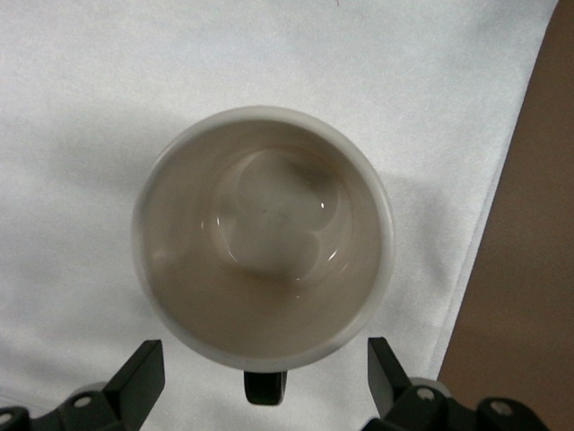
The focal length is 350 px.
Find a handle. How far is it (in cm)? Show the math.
Location: (266, 387)
Edge pixels: (244, 388), (285, 388)
Span in pixels = 285 − 244 = 41 px
Physical span ≈ 1.9 cm
Distance from the camera = focal length × physical span ÷ span in pixels = 350 × 1.9 ÷ 41 = 16.2 cm
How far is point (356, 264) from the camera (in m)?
0.172
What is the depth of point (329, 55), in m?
0.195
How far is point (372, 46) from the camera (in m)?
0.192
